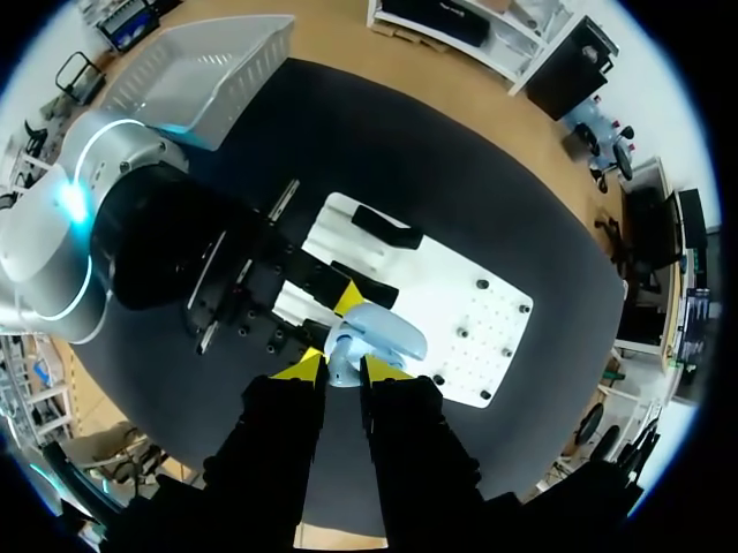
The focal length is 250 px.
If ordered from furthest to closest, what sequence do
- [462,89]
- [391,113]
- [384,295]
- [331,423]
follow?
[462,89]
[391,113]
[331,423]
[384,295]

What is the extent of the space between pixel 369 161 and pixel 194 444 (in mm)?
454

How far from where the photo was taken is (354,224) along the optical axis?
0.765ft

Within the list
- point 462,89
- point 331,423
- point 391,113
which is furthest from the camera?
point 462,89

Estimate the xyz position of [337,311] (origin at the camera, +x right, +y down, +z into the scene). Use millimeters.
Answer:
(-9, 24, 135)

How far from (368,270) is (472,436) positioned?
0.278 m

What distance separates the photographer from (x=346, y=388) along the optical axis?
0.246 meters

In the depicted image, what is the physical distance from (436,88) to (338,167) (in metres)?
1.368

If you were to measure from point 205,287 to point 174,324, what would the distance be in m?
0.183

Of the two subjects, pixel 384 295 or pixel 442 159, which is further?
pixel 442 159

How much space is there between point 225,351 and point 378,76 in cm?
148.9

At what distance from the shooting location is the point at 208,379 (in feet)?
0.773

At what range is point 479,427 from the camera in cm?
25.4

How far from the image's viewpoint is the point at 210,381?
0.773ft

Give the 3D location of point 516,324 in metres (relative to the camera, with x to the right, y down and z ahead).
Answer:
(0.211, 0.071, 0.261)

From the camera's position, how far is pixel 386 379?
0.288 ft

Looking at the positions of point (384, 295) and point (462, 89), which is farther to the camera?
point (462, 89)

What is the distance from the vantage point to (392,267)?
25.2 cm

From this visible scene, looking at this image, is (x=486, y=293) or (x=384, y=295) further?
(x=486, y=293)

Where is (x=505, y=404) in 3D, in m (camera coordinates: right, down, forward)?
(0.216, 0.193, 0.258)

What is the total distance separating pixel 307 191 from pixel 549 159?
68.34 inches

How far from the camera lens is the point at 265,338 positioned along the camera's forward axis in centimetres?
13.7

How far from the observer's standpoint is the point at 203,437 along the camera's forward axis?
0.752ft
